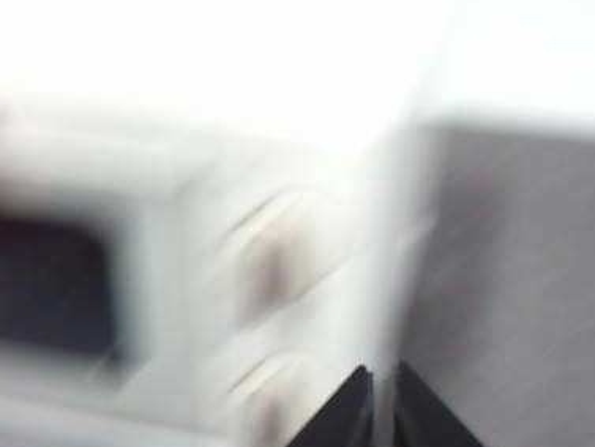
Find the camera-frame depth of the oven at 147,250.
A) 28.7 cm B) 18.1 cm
A)
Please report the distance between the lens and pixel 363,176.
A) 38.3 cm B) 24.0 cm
B)
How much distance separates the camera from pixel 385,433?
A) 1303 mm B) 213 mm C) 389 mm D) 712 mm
C)
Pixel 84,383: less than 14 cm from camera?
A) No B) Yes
A)
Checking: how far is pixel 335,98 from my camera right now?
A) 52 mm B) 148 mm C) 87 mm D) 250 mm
D)
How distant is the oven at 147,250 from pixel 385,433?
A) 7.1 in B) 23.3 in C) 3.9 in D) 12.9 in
A)
